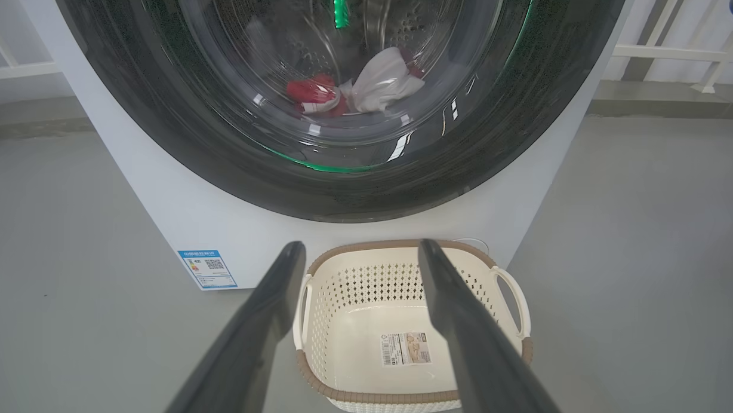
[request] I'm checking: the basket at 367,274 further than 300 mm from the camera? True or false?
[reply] true
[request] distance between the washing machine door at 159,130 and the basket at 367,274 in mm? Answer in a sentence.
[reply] It's about 372 mm.
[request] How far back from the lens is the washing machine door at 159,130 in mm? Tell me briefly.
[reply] Maybe 300 mm.
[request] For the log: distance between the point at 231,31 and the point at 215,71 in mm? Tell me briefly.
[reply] Somewhere around 63 mm.
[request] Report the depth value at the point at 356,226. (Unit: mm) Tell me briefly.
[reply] Somewhere near 469 mm.
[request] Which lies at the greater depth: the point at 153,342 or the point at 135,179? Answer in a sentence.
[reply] The point at 153,342 is deeper.
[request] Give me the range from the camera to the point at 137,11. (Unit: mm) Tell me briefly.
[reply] Looks like 248 mm.
